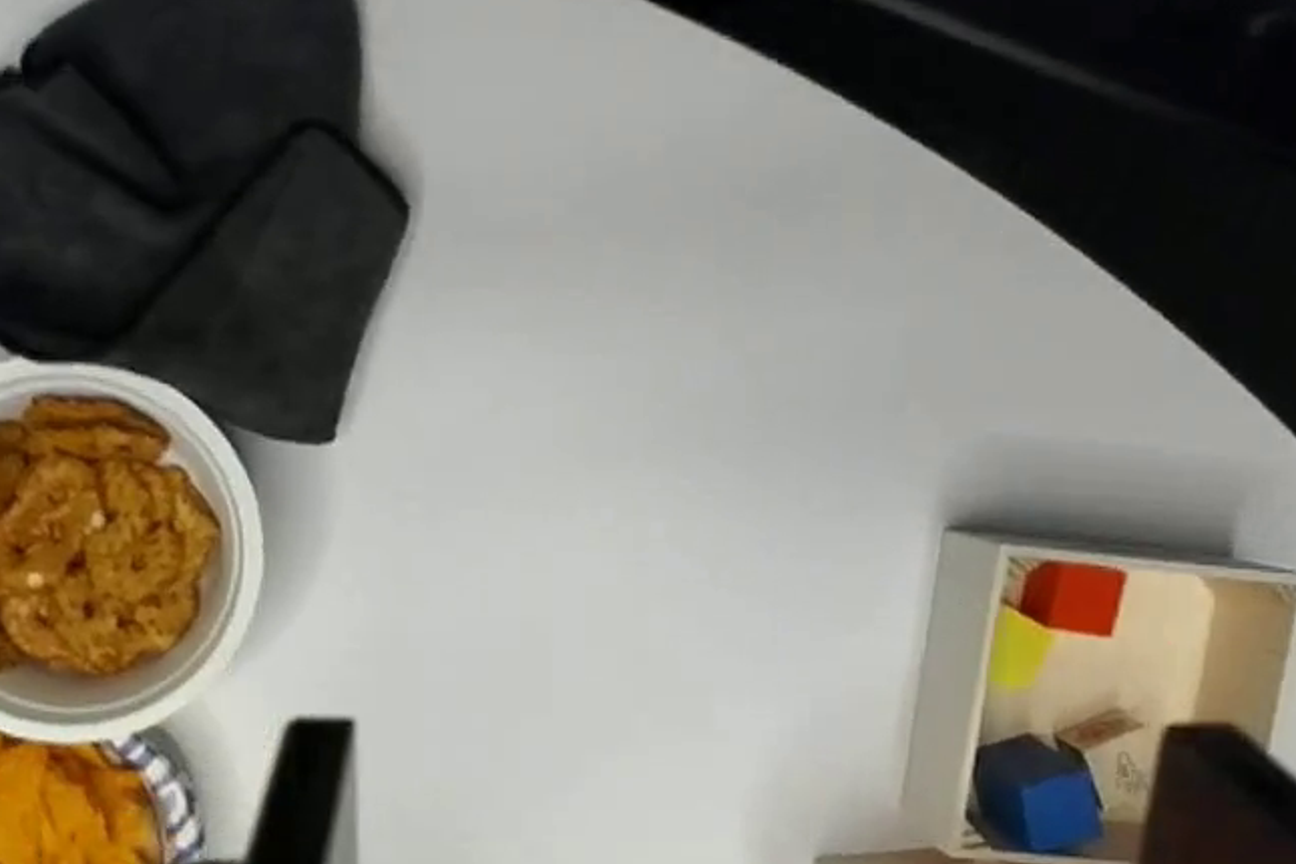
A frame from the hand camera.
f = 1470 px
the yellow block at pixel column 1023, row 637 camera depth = 63.8 cm
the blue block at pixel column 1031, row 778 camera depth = 62.9 cm
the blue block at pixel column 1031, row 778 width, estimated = 4.9 cm
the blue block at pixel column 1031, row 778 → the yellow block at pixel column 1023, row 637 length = 6.0 cm
